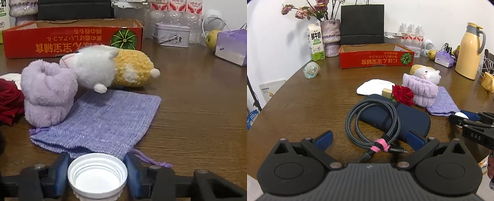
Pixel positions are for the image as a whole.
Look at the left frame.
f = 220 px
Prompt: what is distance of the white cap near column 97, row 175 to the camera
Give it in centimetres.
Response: 12.9 centimetres or so.

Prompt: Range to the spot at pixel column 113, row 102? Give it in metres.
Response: The spot at pixel column 113, row 102 sits about 0.261 metres away.

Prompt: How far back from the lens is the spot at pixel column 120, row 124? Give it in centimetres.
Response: It's 21.7 centimetres away.

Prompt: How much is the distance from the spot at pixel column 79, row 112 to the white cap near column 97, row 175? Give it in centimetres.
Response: 11.7 centimetres or so.

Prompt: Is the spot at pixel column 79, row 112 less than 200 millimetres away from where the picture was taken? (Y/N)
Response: N

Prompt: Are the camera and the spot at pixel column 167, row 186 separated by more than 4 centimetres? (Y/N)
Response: Y

